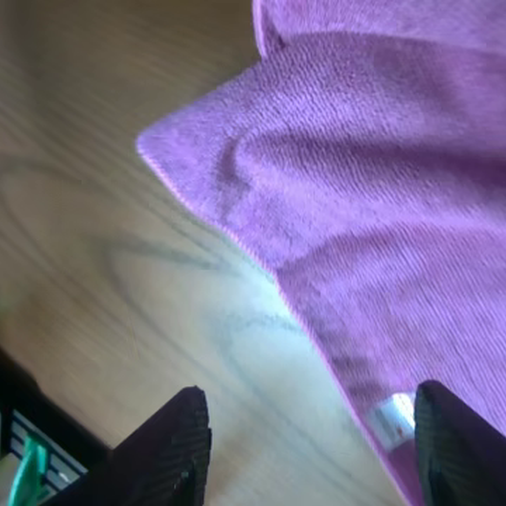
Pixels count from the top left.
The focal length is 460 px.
Right or left: which direction should I push the tag located at [388, 419] to widen its gap from the photo's centre line?
Options: right | left
right
Pushing it toward the image centre, which direction does the cloth located at [470, 162] go: right or left?
Options: left | right
left
For the tag located at [388, 419] to stay on its side of the gripper but get farther away, must it move right or left in the camera's view?
Options: left | right
right
